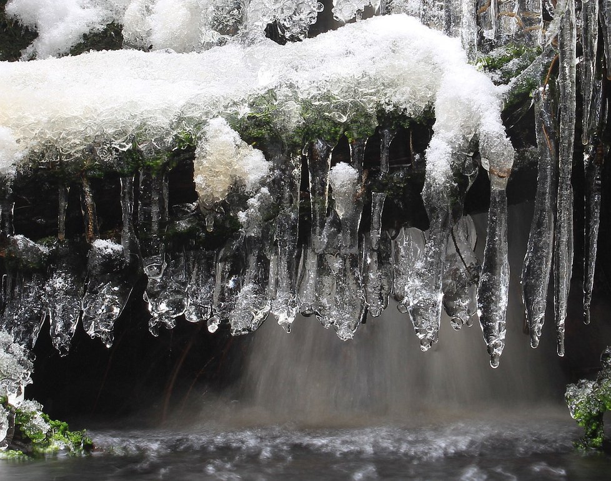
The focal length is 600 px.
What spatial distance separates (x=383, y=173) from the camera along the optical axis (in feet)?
9.04

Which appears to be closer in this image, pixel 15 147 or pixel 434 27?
pixel 15 147

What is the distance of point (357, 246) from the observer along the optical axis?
2.93m

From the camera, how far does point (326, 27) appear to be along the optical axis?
543 centimetres

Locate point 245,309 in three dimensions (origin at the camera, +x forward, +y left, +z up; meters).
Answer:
(3.09, 0.31, -0.35)

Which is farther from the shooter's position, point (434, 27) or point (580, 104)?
point (434, 27)

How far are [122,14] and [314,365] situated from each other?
3.53 m

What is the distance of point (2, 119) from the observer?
284cm

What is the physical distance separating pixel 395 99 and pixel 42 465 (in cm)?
263

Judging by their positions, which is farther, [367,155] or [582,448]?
[582,448]

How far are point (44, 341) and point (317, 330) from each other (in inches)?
99.0

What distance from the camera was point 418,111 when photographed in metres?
2.62

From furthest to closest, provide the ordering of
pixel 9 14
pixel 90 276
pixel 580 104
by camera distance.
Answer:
pixel 9 14 → pixel 90 276 → pixel 580 104

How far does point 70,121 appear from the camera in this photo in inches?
110

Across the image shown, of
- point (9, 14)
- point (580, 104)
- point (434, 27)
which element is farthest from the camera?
point (9, 14)

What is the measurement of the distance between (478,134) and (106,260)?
1889mm

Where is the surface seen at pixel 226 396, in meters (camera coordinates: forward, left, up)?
(5.48, 0.72, -1.42)

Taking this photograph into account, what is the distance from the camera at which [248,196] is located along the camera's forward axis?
2.80 meters

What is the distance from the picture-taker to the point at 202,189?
278 cm

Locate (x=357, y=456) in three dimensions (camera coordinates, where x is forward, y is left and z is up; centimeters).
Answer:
(360, -31, -130)

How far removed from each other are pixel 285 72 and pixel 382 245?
98 cm

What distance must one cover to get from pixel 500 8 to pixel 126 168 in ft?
8.87

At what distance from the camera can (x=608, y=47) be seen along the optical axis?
7.92 ft
